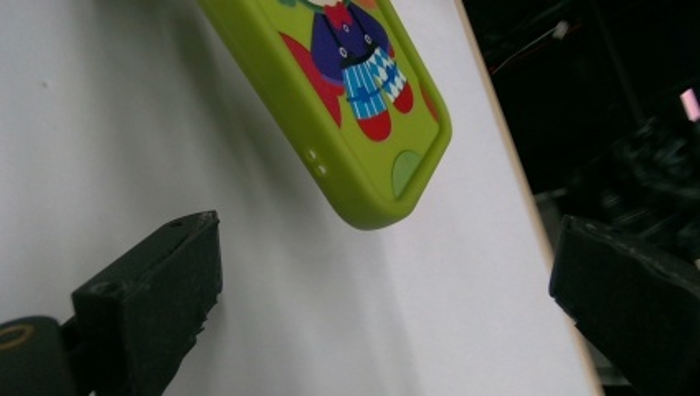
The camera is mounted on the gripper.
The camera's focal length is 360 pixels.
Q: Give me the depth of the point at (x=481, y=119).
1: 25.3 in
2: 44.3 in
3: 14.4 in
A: 3
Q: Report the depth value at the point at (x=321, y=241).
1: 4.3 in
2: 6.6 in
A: 2
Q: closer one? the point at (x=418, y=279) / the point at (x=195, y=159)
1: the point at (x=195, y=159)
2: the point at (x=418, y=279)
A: 1
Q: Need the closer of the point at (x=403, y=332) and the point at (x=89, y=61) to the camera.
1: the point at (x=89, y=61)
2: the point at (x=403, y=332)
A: 1
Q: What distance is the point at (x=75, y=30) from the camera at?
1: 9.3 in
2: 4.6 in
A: 2
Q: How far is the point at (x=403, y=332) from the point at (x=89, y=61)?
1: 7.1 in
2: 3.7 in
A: 1
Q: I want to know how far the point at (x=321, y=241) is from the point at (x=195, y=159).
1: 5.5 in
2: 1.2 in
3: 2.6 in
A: 3
